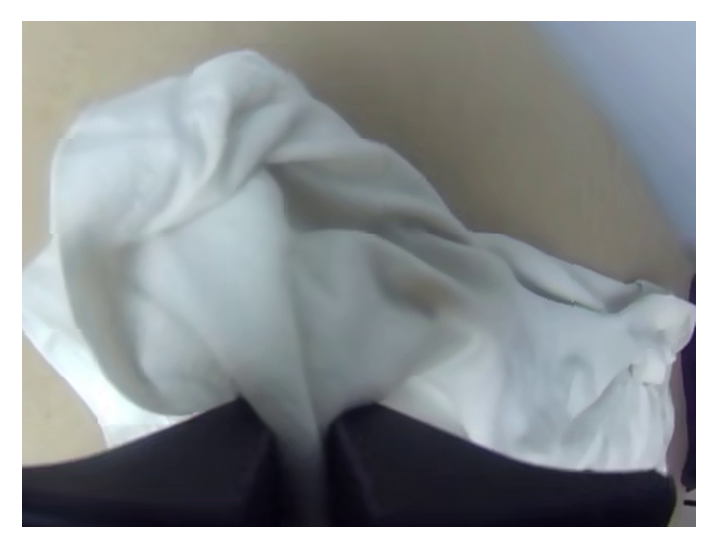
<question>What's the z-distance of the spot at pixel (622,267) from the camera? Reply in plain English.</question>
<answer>Somewhere near 0.474 m.</answer>
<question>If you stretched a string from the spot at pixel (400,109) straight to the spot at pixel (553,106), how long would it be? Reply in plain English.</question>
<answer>About 0.201 m apart.</answer>
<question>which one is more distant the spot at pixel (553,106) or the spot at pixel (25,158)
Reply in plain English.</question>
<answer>the spot at pixel (553,106)</answer>
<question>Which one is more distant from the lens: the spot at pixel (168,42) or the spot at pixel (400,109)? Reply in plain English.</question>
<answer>I think the spot at pixel (400,109).</answer>
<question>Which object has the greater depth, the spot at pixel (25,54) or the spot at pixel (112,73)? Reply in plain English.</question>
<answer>The more distant is the spot at pixel (112,73).</answer>
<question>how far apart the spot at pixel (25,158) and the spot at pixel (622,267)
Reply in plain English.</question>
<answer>My estimate is 0.505 m.</answer>
